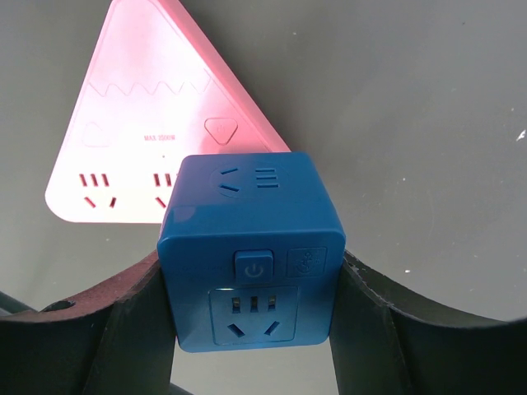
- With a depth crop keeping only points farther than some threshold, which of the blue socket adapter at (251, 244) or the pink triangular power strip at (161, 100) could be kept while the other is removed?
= the pink triangular power strip
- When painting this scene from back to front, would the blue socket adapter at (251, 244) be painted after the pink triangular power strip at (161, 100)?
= yes
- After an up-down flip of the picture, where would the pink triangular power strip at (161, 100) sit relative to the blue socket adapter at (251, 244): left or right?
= left
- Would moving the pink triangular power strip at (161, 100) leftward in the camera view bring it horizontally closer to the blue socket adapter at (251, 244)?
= no
